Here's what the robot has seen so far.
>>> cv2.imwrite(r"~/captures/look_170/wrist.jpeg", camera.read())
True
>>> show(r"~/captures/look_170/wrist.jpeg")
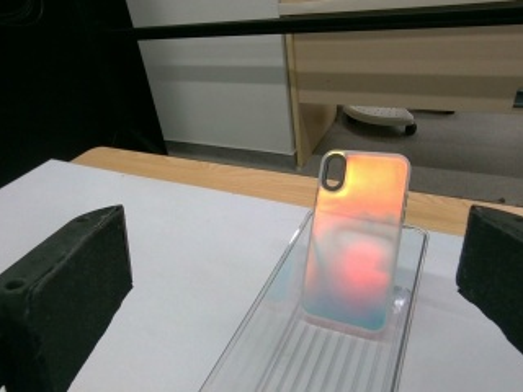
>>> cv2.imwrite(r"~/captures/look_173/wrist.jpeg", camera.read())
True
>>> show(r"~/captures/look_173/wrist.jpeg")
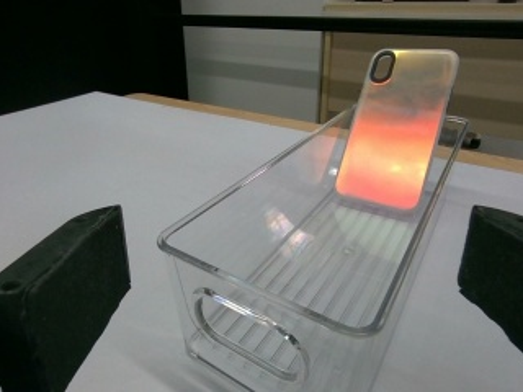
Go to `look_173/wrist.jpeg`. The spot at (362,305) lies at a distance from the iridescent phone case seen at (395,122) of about 16.8 centimeters.
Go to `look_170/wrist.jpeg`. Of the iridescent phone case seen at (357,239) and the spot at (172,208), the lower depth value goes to the iridescent phone case seen at (357,239).
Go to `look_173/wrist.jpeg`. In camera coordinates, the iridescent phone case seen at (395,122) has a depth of 30.4 centimeters.
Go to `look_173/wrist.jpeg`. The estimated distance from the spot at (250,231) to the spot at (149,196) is 15.1 centimeters.
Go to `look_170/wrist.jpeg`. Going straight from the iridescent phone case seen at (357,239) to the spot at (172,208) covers 27.5 centimeters.
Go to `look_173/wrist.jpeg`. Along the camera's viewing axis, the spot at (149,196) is 33.4 centimeters out.
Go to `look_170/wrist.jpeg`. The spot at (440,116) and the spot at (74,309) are 221.6 centimeters apart.
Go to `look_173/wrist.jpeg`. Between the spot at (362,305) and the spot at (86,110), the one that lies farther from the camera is the spot at (86,110).
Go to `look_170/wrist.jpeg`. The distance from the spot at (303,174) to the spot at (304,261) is 139.8 centimeters.
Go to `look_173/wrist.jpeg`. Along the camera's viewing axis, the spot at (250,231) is 22.2 centimeters out.
